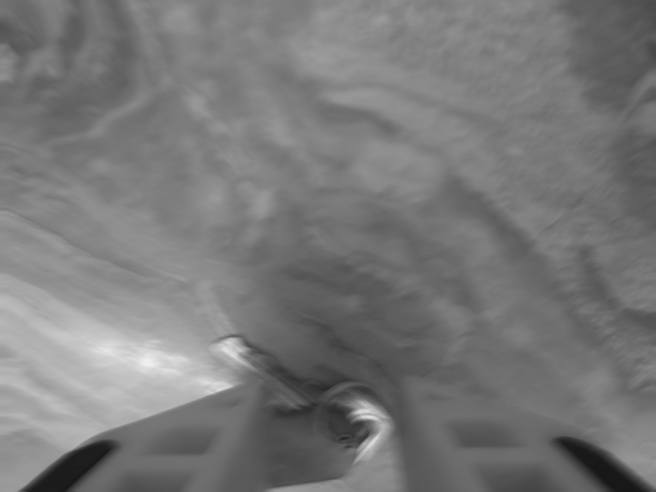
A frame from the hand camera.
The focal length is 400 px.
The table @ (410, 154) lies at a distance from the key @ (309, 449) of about 83 mm.
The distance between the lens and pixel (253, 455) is 72 mm.
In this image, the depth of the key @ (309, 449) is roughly 106 mm.
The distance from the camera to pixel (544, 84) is 103 mm.
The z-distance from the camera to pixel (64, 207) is 110 mm.
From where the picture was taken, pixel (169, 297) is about 112 mm away.
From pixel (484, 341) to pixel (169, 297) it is 89 mm.
